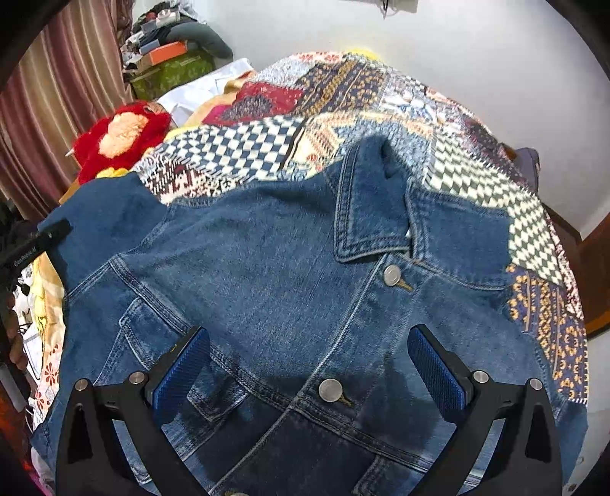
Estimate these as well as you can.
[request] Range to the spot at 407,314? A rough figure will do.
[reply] I'd estimate 17cm.
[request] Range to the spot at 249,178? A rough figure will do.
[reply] I'd estimate 28cm.
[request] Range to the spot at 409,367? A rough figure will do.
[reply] I'd estimate 15cm.
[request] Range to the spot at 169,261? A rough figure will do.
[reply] I'd estimate 20cm.
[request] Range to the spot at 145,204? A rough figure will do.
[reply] I'd estimate 24cm.
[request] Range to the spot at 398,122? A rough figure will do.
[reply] I'd estimate 28cm.
